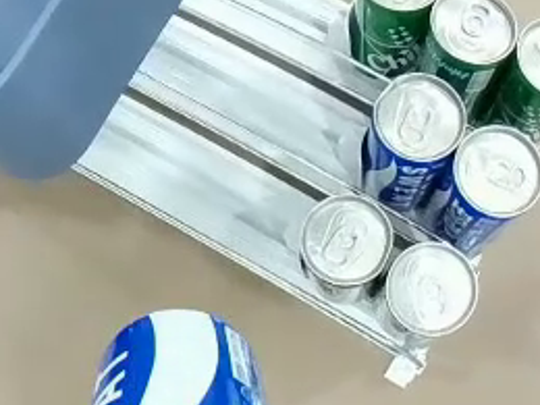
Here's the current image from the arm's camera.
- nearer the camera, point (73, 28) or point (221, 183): point (73, 28)
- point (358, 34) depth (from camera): 494 mm
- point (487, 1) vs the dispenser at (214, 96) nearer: point (487, 1)
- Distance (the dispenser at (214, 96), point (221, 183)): 70 mm
